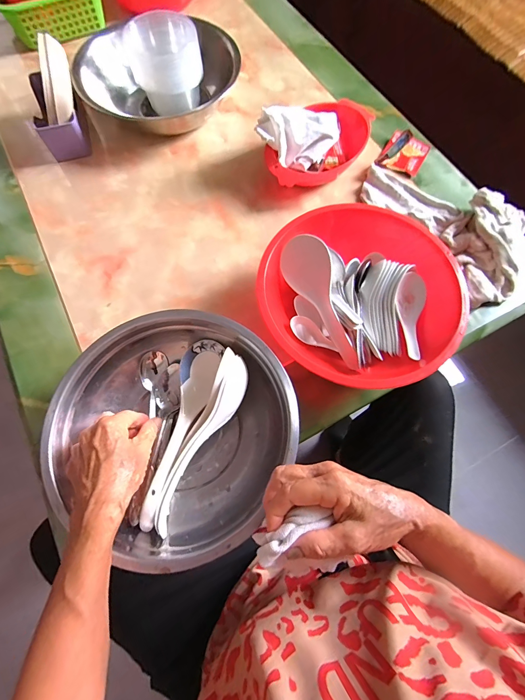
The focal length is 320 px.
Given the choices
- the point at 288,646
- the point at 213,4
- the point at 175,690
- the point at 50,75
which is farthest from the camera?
the point at 213,4

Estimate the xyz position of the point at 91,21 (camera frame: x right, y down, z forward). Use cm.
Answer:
(-35.1, -67.3, 65.3)

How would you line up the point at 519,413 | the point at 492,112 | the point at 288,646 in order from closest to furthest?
the point at 288,646 < the point at 492,112 < the point at 519,413

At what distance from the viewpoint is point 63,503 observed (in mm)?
314

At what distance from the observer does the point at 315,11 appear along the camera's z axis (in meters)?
1.09

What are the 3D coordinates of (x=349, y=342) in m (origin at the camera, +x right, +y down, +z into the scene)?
(0.107, -0.010, 0.393)

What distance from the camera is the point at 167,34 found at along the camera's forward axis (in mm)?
509

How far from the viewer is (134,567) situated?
296 millimetres

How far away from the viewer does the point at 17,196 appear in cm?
52.9

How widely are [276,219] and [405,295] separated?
23.8cm

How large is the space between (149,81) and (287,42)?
0.35 meters

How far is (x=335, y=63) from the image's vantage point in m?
0.66

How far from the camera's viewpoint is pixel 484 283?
0.45 metres

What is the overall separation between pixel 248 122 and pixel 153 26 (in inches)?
7.55

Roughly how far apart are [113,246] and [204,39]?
41.1cm

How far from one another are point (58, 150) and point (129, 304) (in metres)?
0.31

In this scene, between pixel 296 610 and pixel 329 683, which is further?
pixel 296 610

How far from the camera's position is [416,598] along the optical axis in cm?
26.1

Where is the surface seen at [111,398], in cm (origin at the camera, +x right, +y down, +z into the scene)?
(-18.4, 6.0, 38.8)

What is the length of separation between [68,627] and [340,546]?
21.4 centimetres

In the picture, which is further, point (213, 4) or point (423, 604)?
point (213, 4)

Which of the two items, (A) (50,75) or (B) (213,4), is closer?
(A) (50,75)

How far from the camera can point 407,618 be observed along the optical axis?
23.9cm
